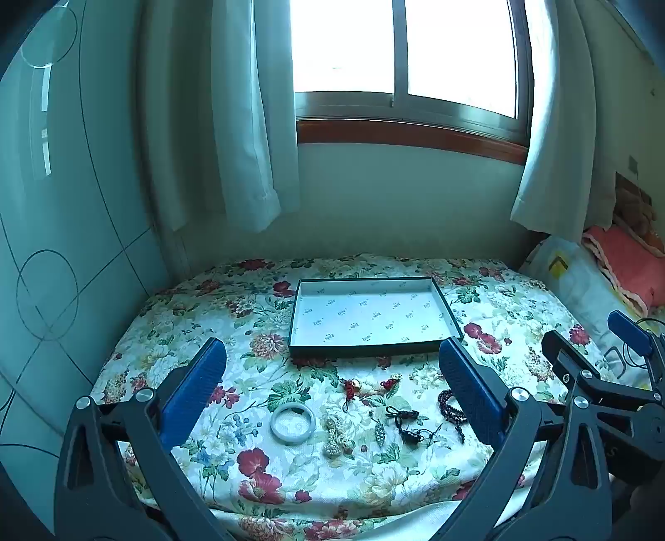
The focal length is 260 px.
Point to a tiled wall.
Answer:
(62, 250)

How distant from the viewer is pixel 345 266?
0.72 m

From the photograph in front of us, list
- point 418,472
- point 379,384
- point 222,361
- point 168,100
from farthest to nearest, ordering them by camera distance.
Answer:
1. point 168,100
2. point 379,384
3. point 418,472
4. point 222,361

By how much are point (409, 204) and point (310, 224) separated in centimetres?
31.7

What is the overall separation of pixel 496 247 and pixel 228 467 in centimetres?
103.6

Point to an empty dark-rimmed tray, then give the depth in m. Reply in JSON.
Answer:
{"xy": [370, 316], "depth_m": 0.537}

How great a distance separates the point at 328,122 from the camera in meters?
0.63

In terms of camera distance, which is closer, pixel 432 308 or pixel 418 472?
pixel 418 472

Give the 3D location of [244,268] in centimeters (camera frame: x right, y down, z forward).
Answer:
(-26.8, 0.0, 75.1)

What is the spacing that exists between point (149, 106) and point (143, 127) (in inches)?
4.63

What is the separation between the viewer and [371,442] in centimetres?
30.4

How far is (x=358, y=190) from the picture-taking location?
0.74m

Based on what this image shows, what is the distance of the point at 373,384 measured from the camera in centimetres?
39.3

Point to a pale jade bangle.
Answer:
[293, 423]

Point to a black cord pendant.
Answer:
(411, 437)

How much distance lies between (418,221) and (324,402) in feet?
2.07

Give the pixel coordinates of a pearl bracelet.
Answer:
(336, 436)

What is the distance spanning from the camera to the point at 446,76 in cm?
63.6

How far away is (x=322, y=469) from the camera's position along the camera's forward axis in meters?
0.27

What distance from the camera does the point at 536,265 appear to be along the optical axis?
0.72 metres

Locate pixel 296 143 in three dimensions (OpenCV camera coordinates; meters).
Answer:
(-0.093, -0.327, 0.613)

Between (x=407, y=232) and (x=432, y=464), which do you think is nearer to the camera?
(x=432, y=464)
